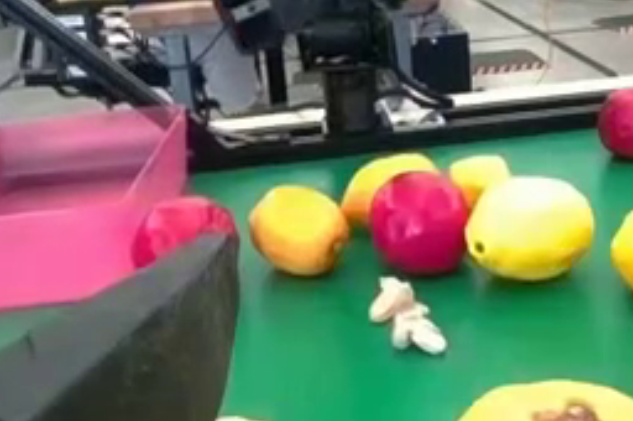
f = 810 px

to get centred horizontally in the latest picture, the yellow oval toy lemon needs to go left.
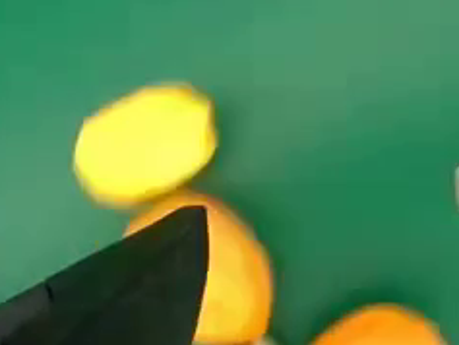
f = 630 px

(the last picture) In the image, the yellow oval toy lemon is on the left.
